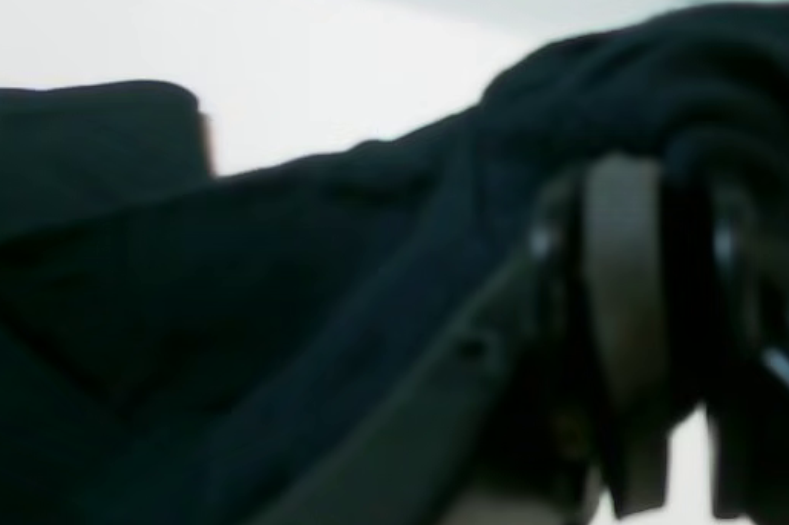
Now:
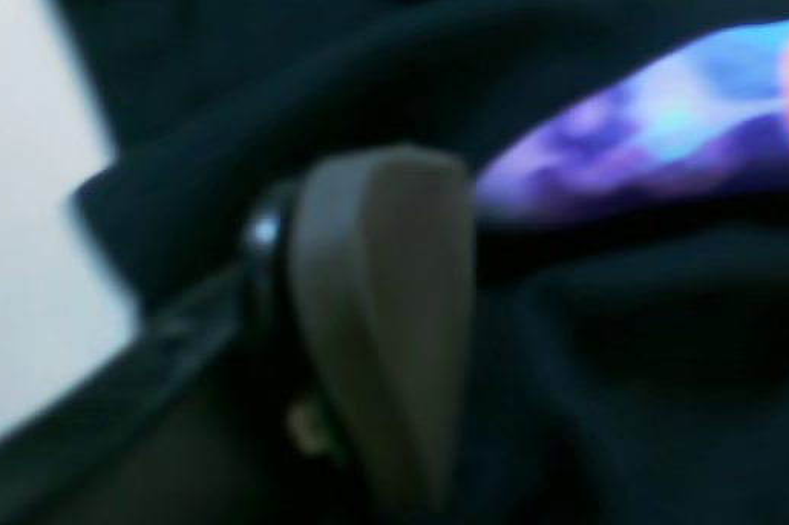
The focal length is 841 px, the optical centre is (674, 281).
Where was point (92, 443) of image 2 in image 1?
on the gripper
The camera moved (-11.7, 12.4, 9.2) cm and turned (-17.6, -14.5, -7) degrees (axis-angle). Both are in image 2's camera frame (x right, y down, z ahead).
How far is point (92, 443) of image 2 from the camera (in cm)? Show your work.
Match in image 1: it moves with the camera, so can't triangulate
Depth ≈ 6.4 cm
